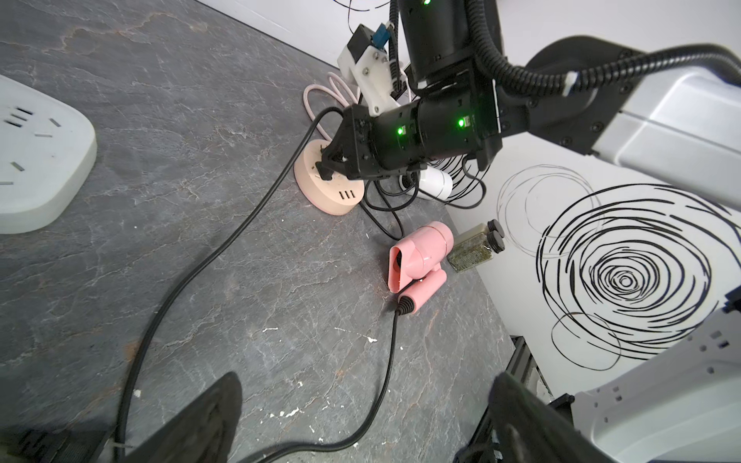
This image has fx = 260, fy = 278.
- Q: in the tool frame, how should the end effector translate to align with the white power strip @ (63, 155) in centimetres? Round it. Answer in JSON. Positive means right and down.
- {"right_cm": -22, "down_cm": -5}
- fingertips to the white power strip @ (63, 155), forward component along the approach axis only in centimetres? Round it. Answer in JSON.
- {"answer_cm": 13}
